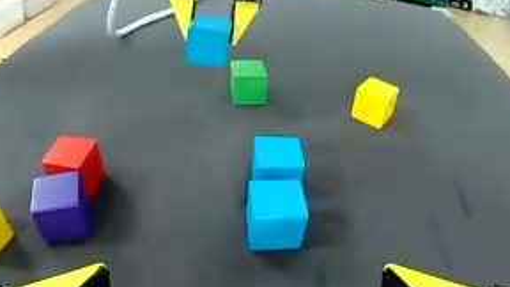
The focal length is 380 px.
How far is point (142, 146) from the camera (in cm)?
28.0
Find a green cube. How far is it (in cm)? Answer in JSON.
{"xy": [250, 82], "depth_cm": 32.2}
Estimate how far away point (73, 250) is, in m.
0.197
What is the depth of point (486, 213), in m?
0.241
